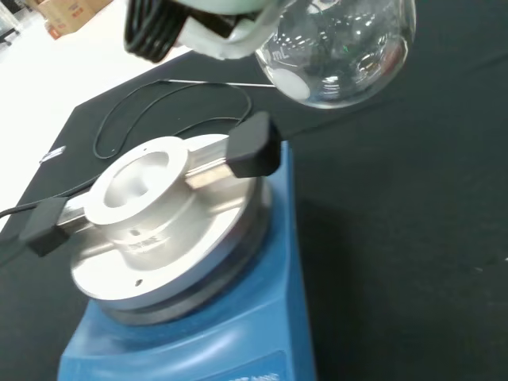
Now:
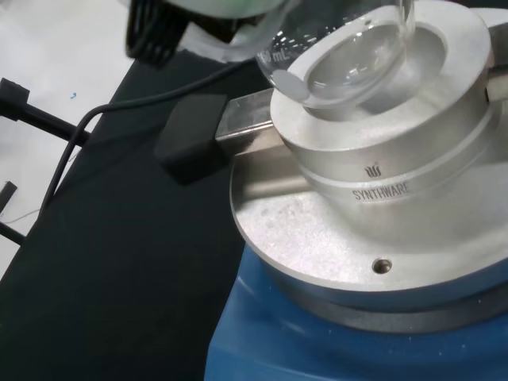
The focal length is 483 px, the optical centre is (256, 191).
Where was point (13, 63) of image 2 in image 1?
out of view
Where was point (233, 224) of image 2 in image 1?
hidden
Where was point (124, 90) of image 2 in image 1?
[27, 193]
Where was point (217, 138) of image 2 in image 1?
[57, 224]
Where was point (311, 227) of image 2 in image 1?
[111, 269]
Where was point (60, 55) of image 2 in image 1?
out of view
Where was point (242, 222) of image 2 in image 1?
[75, 273]
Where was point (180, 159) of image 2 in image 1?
[35, 240]
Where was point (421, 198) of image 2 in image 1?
[164, 244]
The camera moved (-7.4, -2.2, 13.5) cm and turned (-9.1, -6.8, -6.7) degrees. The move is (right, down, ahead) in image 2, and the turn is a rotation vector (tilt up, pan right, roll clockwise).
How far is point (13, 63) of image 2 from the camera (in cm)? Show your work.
In image 1: out of view, so can't triangulate
Estimated depth: about 371.5 cm
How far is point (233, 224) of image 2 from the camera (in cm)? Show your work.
In image 1: hidden, so can't triangulate
Estimated depth: about 33.3 cm
